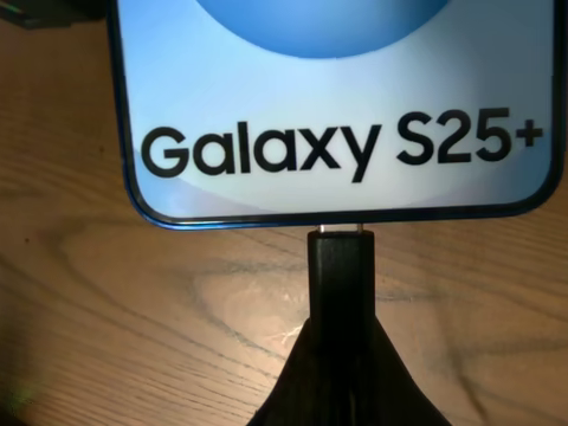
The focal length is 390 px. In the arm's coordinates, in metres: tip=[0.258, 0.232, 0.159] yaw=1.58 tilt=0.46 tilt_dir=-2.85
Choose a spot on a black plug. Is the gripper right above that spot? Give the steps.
Black plug: at (342, 266)
Where the gripper would land: (367, 267)
Gap right in the picture ≈ 0.005 m (measured in the arm's xy plane; from this camera angle, the point appears left of the landing spot)
Gap up in the picture ≈ 0.024 m
Picture right, in the arm's axes = (cos(yaw), sin(yaw)) = (cos(1.58), sin(1.58)) = (-0.009, 1.000)
Picture up, in the arm's axes = (-sin(yaw), cos(yaw)) = (-1.000, -0.009)
Move = gap right × picture right + gap up × picture up = 0.005 × (-0.009, 1.000) + 0.024 × (-1.000, -0.009) = (-0.024, 0.005) m
Target = tip + move = (0.258, 0.232) + (-0.024, 0.005) = (0.234, 0.237) m
Length of the move = √((-0.024)² + 0.005²) = 0.025 m
Lined up (within 0.02 m)? 0.025 ≥ 0.02, so no
